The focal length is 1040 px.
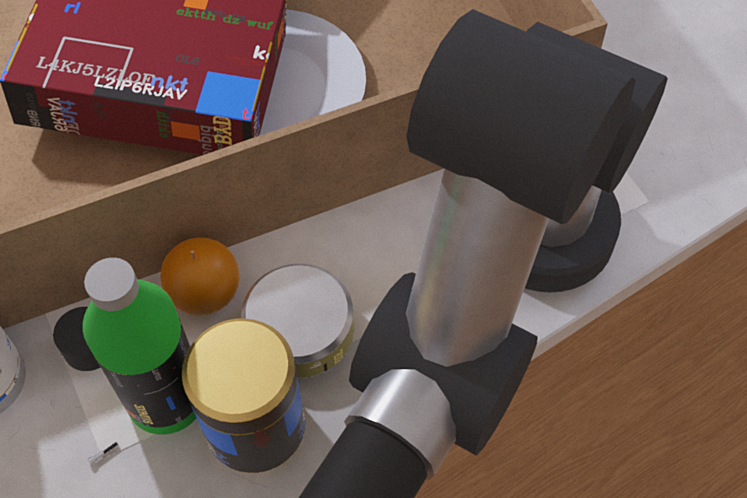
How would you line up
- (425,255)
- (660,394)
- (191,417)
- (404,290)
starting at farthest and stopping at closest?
(660,394) → (191,417) → (404,290) → (425,255)

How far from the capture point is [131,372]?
677 millimetres

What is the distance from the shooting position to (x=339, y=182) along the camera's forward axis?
0.845 metres

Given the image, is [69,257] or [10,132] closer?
[69,257]

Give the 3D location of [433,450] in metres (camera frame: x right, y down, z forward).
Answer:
(0.037, 0.123, 0.639)

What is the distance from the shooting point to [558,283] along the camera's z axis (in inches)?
32.09

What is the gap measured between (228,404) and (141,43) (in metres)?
0.345

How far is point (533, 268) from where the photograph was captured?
2.639 feet

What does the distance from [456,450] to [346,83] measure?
2.429 feet

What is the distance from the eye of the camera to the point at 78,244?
77.2 cm

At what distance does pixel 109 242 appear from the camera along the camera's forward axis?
0.785 m

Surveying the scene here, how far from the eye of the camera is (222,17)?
88.5cm

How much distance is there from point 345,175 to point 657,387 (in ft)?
2.879

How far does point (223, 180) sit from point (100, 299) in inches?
7.20

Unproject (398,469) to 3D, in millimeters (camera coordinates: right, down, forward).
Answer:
(15, 132, 626)

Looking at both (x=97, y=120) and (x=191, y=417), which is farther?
(x=97, y=120)

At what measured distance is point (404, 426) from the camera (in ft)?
2.072
